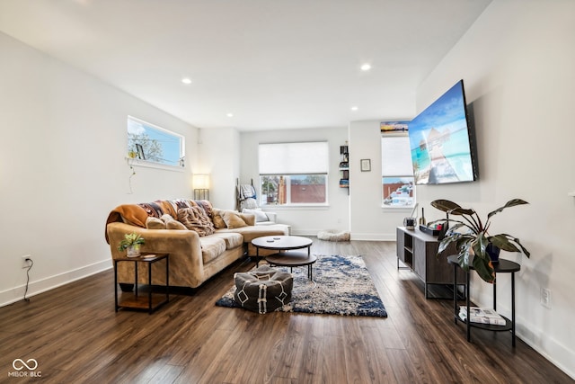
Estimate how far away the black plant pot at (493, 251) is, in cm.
191.8
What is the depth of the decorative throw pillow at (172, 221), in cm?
304.1
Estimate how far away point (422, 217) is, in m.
3.59
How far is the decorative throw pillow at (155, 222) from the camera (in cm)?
296.3
